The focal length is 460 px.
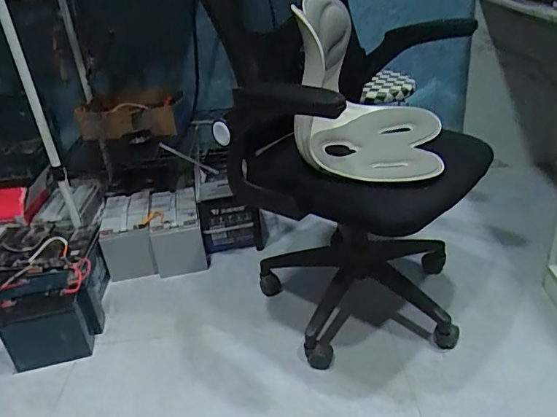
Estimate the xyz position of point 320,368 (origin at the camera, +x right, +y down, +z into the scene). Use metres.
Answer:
(0.097, 0.369, 1.070)

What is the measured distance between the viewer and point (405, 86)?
1460 millimetres

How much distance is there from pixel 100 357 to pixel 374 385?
0.66m

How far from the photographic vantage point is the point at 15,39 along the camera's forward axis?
1304 mm

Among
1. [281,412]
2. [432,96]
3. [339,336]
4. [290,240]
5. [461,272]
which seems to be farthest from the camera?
[432,96]

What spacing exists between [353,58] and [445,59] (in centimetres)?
67.4

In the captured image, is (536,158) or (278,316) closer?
(278,316)

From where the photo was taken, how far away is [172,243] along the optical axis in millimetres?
1381

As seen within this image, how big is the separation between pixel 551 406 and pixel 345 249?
0.57m

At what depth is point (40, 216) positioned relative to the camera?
4.840 ft

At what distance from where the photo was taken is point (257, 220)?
1.49m

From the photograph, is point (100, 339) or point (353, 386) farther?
point (100, 339)

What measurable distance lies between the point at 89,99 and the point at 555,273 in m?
1.47

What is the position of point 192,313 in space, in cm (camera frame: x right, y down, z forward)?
(-23.7, 28.9, 127.5)

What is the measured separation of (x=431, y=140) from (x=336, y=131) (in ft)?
0.78

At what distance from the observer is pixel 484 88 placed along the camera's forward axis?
1.79 metres

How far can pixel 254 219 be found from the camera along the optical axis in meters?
1.48

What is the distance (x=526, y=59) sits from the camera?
1669mm

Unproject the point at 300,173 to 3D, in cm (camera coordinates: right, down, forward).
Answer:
(4.6, -7.4, 96.8)

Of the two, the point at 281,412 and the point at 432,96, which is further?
the point at 432,96

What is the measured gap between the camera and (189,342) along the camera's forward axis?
1.19 m

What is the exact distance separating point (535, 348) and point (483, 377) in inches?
6.47

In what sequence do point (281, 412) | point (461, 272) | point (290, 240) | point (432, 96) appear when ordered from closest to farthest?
point (281, 412) < point (461, 272) < point (290, 240) < point (432, 96)
